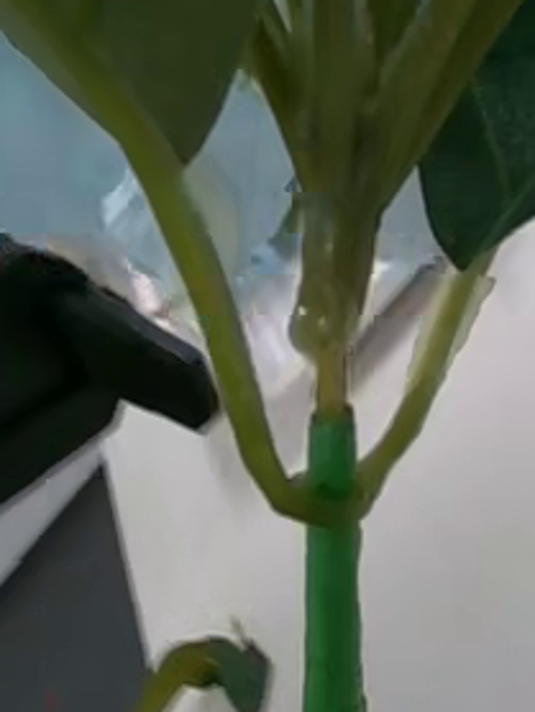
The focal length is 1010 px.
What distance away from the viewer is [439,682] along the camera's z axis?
512 mm

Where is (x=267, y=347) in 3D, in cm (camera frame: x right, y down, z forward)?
(0.1, -0.8, 80.1)

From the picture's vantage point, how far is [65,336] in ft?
0.957

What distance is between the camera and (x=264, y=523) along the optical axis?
70.7 cm

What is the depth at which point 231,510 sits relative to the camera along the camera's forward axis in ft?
2.458

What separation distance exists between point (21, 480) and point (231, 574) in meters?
0.426

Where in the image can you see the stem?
(336, 646)

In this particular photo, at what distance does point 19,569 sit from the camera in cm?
291.7

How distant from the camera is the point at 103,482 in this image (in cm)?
278.5

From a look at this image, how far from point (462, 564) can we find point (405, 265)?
0.231 m

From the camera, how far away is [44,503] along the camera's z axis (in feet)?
9.405

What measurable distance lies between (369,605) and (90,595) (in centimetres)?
204.2

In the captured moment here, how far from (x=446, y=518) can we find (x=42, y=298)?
345 mm

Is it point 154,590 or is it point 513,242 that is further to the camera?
point 154,590

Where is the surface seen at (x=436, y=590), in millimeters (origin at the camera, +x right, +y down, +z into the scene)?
(92, 127, 546)

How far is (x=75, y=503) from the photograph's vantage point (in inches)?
112.43
